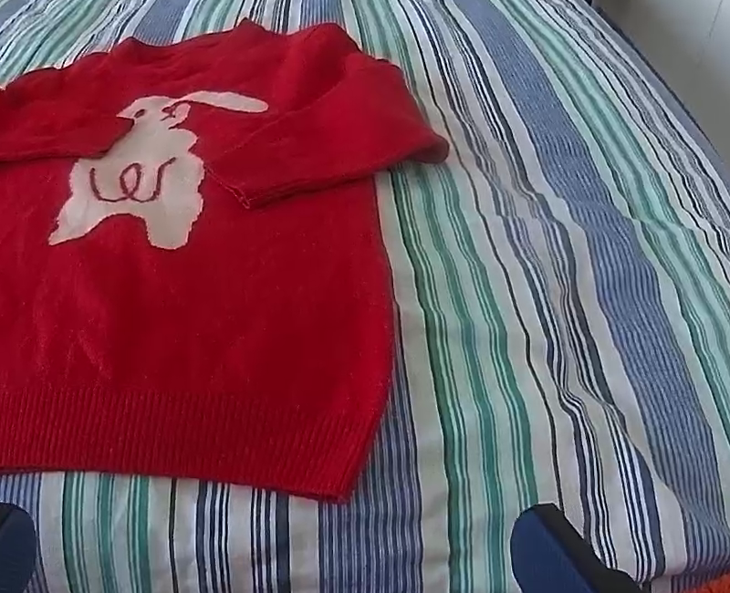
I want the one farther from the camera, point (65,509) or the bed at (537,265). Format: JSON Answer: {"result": "bed at (537,265)"}
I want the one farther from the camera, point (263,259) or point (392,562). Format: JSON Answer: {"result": "point (263,259)"}
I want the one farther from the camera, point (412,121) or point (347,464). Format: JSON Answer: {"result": "point (412,121)"}
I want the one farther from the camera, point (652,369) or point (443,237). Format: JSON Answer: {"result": "point (443,237)"}
